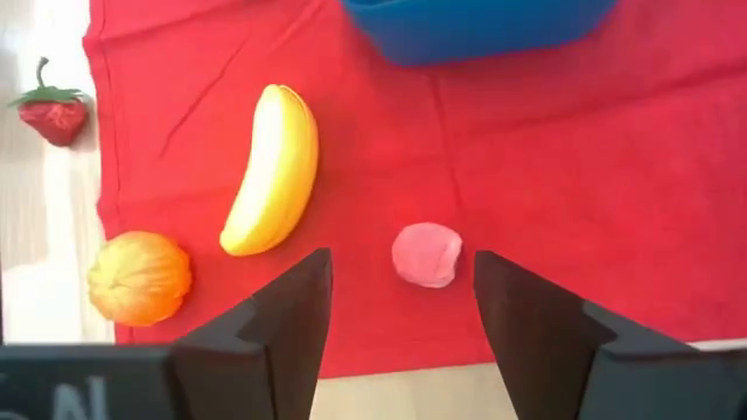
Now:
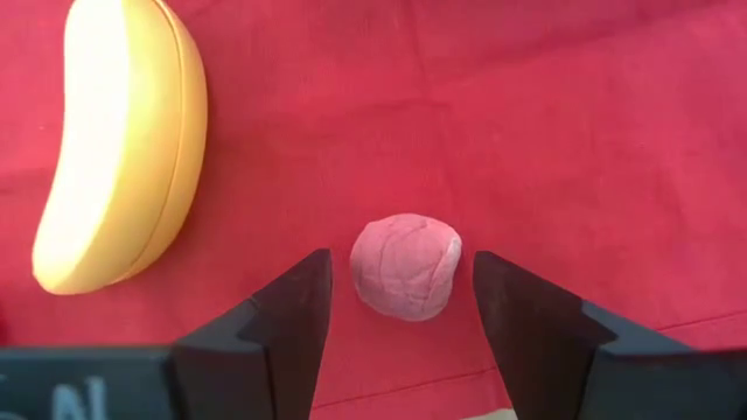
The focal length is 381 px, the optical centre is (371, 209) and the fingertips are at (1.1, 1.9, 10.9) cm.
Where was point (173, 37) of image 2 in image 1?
[304, 119]
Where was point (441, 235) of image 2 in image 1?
[447, 236]
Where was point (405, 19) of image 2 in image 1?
[436, 102]
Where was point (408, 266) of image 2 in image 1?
[426, 253]
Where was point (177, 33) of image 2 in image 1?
[307, 116]
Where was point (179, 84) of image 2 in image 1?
[306, 143]
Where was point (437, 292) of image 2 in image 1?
[443, 270]
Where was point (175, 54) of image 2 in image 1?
[304, 128]
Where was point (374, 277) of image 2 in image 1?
[405, 258]
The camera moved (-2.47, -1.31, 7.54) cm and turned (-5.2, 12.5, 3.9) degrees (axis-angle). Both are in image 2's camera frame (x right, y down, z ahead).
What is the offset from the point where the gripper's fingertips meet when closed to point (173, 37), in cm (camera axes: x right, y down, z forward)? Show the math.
In image 1: (304, 119)
Lens distortion: small
Without the rotation = (304, 119) rotated by (5.2, -12.5, -3.9) degrees = (202, 82)
Disparity in y = 82 - 37 = 45 px
Pixels from centre = 82 - 209 = -127 px
Depth = (focal length × move down - pixels from centre × move ahead) / disparity = (381 × (-1.31) - (-127) × 7.54) / 45 = (-499.11 - (-957.58)) / 45 = 458.47 / 45 = 10.2 cm
Right of the camera = (x - centre x) × depth / focal length = (173 - 371) × 10.2 / 381 = -5.3 cm
Down from the camera = (y - centre y) × depth / focal length = (37 - 209) × 10.2 / 381 = -4.6 cm
Offset = (right, down, depth) - fingertips = (-5.3, -4.6, 10.2) - (1.1, 1.9, 10.9) = (-6.4, -6.5, -0.7) cm
Would the fingertips close on that exact spot? no
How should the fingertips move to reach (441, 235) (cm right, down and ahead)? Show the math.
In image 1: (447, 236)
Lens distortion: small
Without the rotation = (447, 236) rotated by (5.2, -12.5, -3.9) degrees = (363, 199)
Disparity in x = 363 - 441 = -78 px
Pixels from centre = 363 - 371 = -8 px
Depth = (focal length × move right - pixels from centre × move ahead) / disparity = (381 × (-2.47) - (-8) × 7.54) / (-78) = (-941.07 - (-60.32)) / (-78) = -880.75 / (-78) = 11.3 cm
Right of the camera = (x - centre x) × depth / focal length = (441 - 371) × 11.3 / 381 = 2.1 cm
Down from the camera = (y - centre y) × depth / focal length = (235 - 209) × 11.3 / 381 = 0.8 cm
Offset = (right, down, depth) - fingertips = (2.1, 0.8, 11.3) - (1.1, 1.9, 10.9) = (1.0, -1.1, 0.4) cm
Would the fingertips close on that exact spot? maybe
